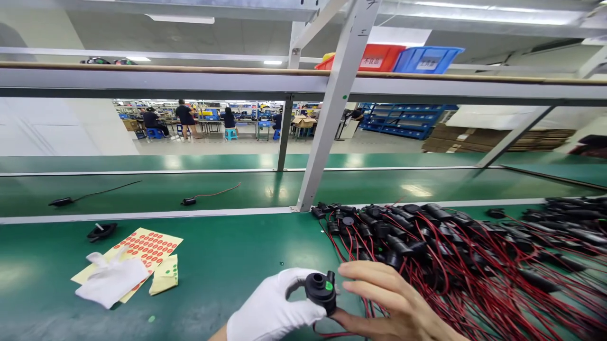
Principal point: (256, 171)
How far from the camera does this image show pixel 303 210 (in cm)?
58.1

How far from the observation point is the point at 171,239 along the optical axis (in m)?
0.464

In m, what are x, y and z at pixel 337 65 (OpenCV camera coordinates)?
(0.169, -0.294, 0.313)

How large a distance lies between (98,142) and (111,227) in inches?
93.09

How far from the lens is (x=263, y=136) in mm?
5017

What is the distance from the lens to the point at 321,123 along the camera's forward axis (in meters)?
0.392

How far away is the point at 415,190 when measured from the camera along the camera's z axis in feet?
5.157

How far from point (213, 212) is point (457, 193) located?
1953mm

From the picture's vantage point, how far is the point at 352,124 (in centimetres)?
508.9

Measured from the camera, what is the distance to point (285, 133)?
81.1 centimetres

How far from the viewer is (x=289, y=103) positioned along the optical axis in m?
0.720

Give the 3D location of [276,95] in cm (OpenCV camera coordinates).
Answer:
(9.2, -45.9, 68.2)

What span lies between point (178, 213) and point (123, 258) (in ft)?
0.650

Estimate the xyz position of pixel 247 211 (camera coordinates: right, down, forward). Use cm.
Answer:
(-3.6, 20.9, 58.8)

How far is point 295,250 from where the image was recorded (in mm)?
430
